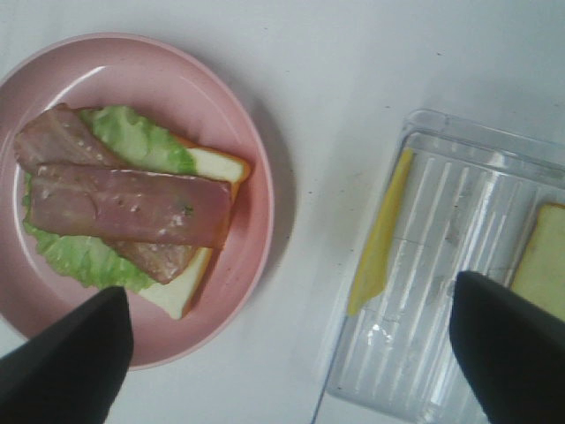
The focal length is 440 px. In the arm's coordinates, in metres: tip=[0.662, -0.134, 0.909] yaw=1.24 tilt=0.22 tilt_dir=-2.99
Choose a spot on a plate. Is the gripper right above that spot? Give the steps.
Plate: at (93, 70)
Where the gripper would land: (303, 197)
Offset right in the image ≈ -0.138 m
Offset up in the image ≈ 0.082 m
Image right, in the arm's axes = (cos(yaw), sin(yaw)) = (cos(1.24), sin(1.24)) = (0.325, 0.946)
Image up, in the arm's axes = (-sin(yaw), cos(yaw)) = (-0.946, 0.325)
Move = offset right * image right + offset up * image up = -0.138 * (0.325, 0.946) + 0.082 * (-0.946, 0.325) = (-0.122, -0.104) m
Goal = tip + move = (0.662, -0.134) + (-0.122, -0.104) = (0.540, -0.238) m
Length of the move = sqrt((-0.122)^2 + (-0.104)^2) = 0.160 m
Lined up (within 0.02 m)? 0.160 >= 0.02, so no
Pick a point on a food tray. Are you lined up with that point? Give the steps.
Food tray: at (479, 181)
Where the gripper would land: (303, 197)
Offset right in the image ≈ 0.111 m
Offset up in the image ≈ 0.013 m
Image right, in the arm's axes = (cos(yaw), sin(yaw)) = (cos(1.24), sin(1.24)) = (0.325, 0.946)
Image up, in the arm's axes = (-sin(yaw), cos(yaw)) = (-0.946, 0.325)
Move = offset right * image right + offset up * image up = 0.111 * (0.325, 0.946) + 0.013 * (-0.946, 0.325) = (0.024, 0.109) m
Goal = tip + move = (0.662, -0.134) + (0.024, 0.109) = (0.686, -0.025) m
Length of the move = sqrt(0.024^2 + 0.109^2) = 0.112 m
Lined up (within 0.02 m)? 0.112 >= 0.02, so no
